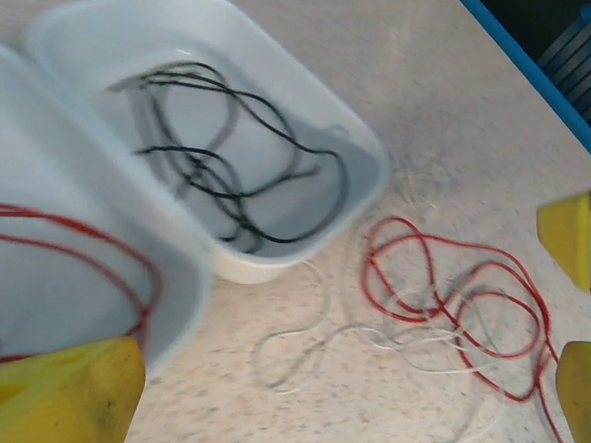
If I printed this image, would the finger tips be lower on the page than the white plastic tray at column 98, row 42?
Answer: yes
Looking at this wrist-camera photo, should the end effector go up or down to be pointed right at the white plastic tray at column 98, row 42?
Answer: up
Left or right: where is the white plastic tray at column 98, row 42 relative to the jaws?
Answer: left
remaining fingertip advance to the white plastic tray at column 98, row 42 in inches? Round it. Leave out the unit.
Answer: 11
